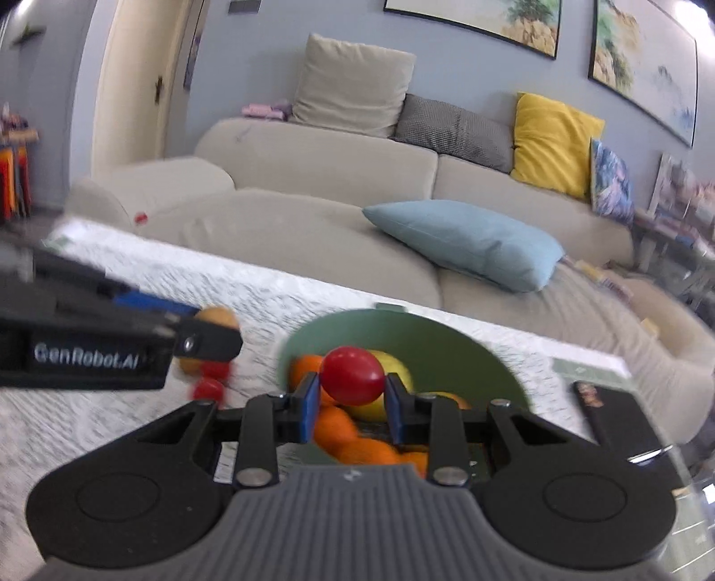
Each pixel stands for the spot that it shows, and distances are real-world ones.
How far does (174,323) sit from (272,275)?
0.434 m

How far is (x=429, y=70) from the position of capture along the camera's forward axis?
113.9 centimetres

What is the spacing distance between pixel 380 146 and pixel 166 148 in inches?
91.47

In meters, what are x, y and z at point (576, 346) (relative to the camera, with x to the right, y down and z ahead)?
(0.417, 0.084, 0.521)

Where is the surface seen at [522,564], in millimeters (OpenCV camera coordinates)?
(24, 38, 32)

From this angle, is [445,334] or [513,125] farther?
[513,125]

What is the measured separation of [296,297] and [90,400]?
1.032ft

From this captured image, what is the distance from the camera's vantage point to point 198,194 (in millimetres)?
962

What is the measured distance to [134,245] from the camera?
538mm

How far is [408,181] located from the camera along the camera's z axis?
3.792 ft

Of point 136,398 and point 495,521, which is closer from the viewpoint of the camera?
point 495,521

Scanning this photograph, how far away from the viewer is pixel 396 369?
276mm

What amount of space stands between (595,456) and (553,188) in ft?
4.563

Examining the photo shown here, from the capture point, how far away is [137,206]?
72.6 centimetres

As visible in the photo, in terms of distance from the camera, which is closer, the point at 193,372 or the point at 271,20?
the point at 193,372

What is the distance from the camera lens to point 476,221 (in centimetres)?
70.0

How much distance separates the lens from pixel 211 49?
3.919 feet

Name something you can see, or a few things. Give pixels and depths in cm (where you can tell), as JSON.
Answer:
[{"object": "red cherry tomato", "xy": [353, 376], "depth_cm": 13.5}, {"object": "bowl", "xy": [483, 362], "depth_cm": 28.5}, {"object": "tan fruit", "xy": [215, 318]}]
